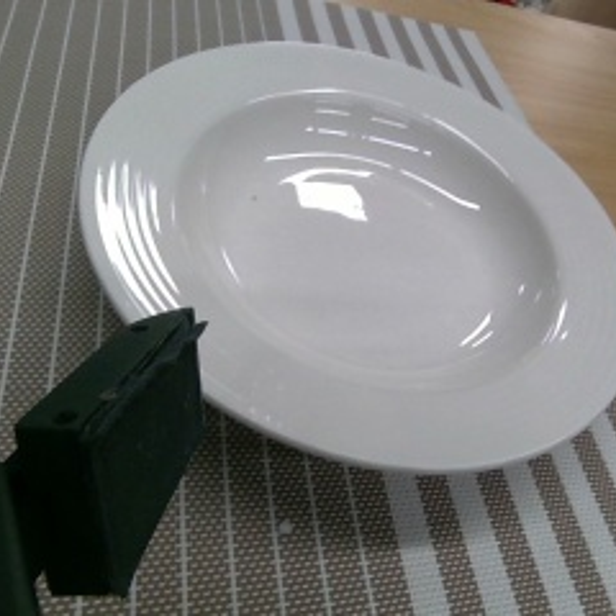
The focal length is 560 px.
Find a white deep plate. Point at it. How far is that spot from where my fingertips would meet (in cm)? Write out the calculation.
Where the fingertips would meet: pixel (417, 345), depth ≈ 11.4 cm
White deep plate: pixel (322, 201), depth ≈ 24.1 cm
Ahead = object depth - fingertip depth = 24.1 - 11.4 = 12.7 cm
Right of the fingertips ≈ -3.0 cm
Down from the fingertips ≈ -5.4 cm
Total distance = √(ahead² + right² + down²) = √(12.7² + (-3.0)² + (-5.4)²) = 14.1 cm
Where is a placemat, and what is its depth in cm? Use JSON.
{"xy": [563, 532], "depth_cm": 18.9}
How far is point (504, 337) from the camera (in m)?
0.215
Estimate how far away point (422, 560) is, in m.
0.170
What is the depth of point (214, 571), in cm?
15.2
